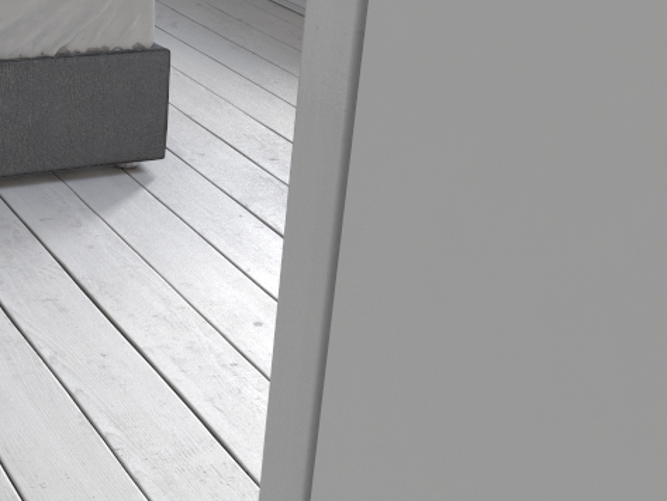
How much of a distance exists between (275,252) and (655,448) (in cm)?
234

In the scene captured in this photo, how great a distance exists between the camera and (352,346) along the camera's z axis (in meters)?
0.54

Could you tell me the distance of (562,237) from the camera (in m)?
0.42

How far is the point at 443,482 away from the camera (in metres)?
0.50

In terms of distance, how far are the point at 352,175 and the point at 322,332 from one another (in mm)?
93

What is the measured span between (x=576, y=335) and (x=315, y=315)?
0.18 meters

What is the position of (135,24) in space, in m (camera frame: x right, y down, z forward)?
(-0.47, -0.54, 2.92)

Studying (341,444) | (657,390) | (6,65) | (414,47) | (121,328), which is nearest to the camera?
(657,390)

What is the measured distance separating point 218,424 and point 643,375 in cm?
171

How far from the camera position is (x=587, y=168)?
1.34 feet

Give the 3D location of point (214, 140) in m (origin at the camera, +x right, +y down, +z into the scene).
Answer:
(-0.32, -0.30, 3.37)

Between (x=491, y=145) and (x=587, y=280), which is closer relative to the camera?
(x=587, y=280)

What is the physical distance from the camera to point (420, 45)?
474 millimetres

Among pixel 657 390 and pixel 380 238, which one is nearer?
pixel 657 390

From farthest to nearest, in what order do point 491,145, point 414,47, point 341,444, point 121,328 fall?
point 121,328 → point 341,444 → point 414,47 → point 491,145

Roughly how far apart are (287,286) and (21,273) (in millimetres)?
2002

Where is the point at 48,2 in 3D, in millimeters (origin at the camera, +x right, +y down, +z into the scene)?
(-643, -563, 2769)

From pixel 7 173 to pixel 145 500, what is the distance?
4.13ft

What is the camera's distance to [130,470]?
6.29 feet

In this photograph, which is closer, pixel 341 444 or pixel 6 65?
pixel 341 444

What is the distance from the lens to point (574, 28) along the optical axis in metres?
0.41

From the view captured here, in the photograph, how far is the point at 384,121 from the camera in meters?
0.50

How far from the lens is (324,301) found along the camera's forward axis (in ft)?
1.90
